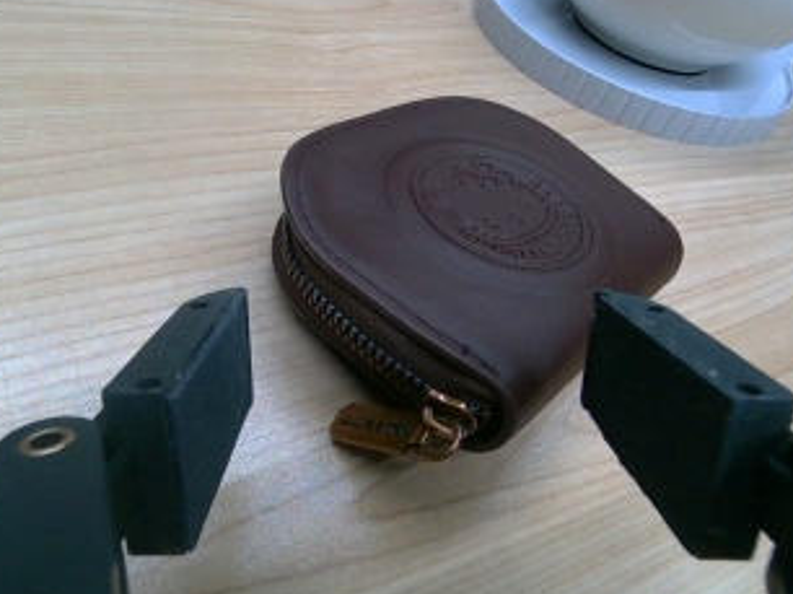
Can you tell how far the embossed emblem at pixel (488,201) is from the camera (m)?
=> The embossed emblem at pixel (488,201) is at a depth of 0.145m.
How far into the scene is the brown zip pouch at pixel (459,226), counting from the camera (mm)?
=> The estimated depth of the brown zip pouch at pixel (459,226) from the camera is 135mm.
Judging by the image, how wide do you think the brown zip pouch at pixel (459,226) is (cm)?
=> From the image, the width of the brown zip pouch at pixel (459,226) is estimated at 8.5cm.
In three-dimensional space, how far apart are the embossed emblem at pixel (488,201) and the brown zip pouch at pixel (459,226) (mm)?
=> The estimated distance from the brown zip pouch at pixel (459,226) to the embossed emblem at pixel (488,201) is 16mm.
